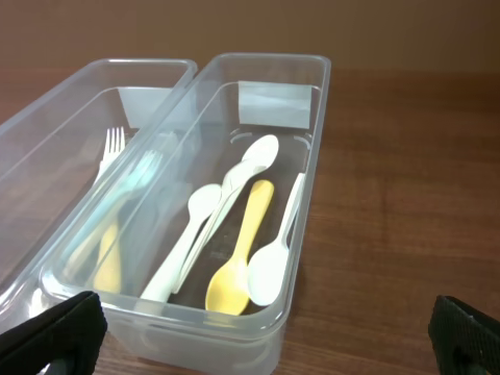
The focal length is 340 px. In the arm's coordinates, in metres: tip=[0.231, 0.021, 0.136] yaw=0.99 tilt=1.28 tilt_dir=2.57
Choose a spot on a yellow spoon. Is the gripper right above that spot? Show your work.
Yellow spoon: pixel (226, 298)
Going straight down, the gripper lands: below the image
Gap right in the image ≈ -0.036 m
Gap up in the image ≈ 0.085 m
Image right, in the arm's axes = (cos(yaw), sin(yaw)) = (cos(0.99), sin(0.99)) = (0.549, 0.836)
Image up, in the arm's axes = (-sin(yaw), cos(yaw)) = (-0.836, 0.549)
Move = gap right × image right + gap up × image up = -0.036 × (0.549, 0.836) + 0.085 × (-0.836, 0.549) = (-0.091, 0.017) m
New position = tip + move = (0.231, 0.021) + (-0.091, 0.017) = (0.140, 0.038) m
Distance to move = √((-0.091)² + 0.017²) = 0.093 m
Lined up (within 0.02 m)? 0.093 ≥ 0.02, so no
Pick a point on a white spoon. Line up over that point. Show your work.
White spoon: pixel (266, 269)
Going straight down, the gripper lands: below the image
Gap right in the image ≈ -0.006 m
Gap up in the image ≈ 0.111 m
Image right, in the arm's axes = (cos(yaw), sin(yaw)) = (cos(0.99), sin(0.99)) = (0.549, 0.836)
Image up, in the arm's axes = (-sin(yaw), cos(yaw)) = (-0.836, 0.549)
Move = gap right × image right + gap up × image up = -0.006 × (0.549, 0.836) + 0.111 × (-0.836, 0.549) = (-0.096, 0.056) m
New position = tip + move = (0.231, 0.021) + (-0.096, 0.056) = (0.135, 0.077) m
Distance to move = √((-0.096)² + 0.056²) = 0.111 m
Lined up already (within 0.02 m)? 0.111 ≥ 0.02, so no
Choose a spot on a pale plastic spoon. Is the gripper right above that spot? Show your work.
Pale plastic spoon: pixel (261, 152)
Going straight down, the gripper lands: below the image
Gap right in the image ≈ -0.013 m
Gap up in the image ≈ 0.262 m
Image right, in the arm's axes = (cos(yaw), sin(yaw)) = (cos(0.99), sin(0.99)) = (0.549, 0.836)
Image up, in the arm's axes = (-sin(yaw), cos(yaw)) = (-0.836, 0.549)
Move = gap right × image right + gap up × image up = -0.013 × (0.549, 0.836) + 0.262 × (-0.836, 0.549) = (-0.226, 0.133) m
New position = tip + move = (0.231, 0.021) + (-0.226, 0.133) = (0.005, 0.154) m
Distance to move = √((-0.226)² + 0.133²) = 0.262 m
Lined up (within 0.02 m)? 0.262 ≥ 0.02, so no
